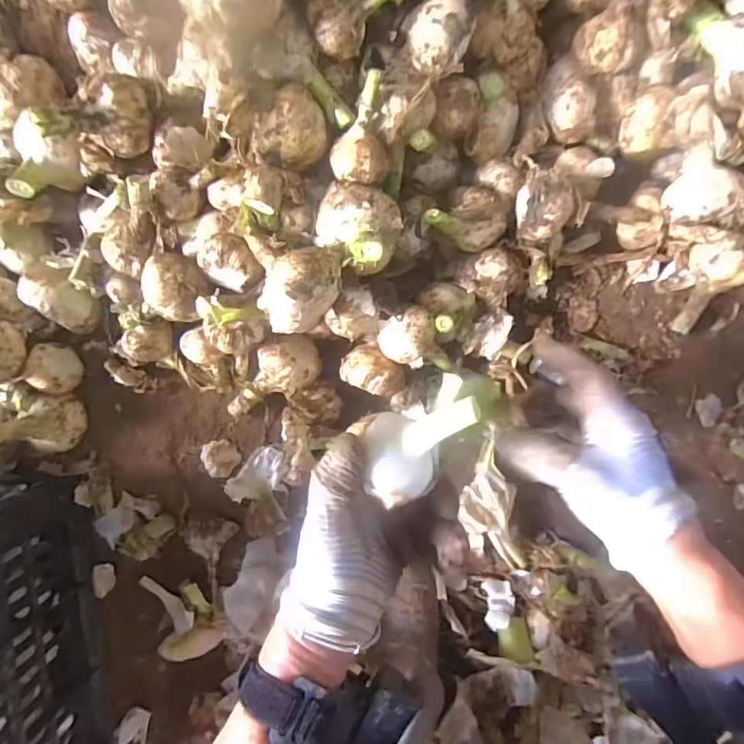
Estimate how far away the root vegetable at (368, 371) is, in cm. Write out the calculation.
Endpoints: (347, 354), (396, 393)
True span ≈ 5.6 cm
Span in pixels = √((396 - 347)² + (393 - 354)²) = 63 px
Focal length ≈ 470 px
Depth = focal length × true span / span in pixels = 470 × 5.6 / 63 = 41.8 cm
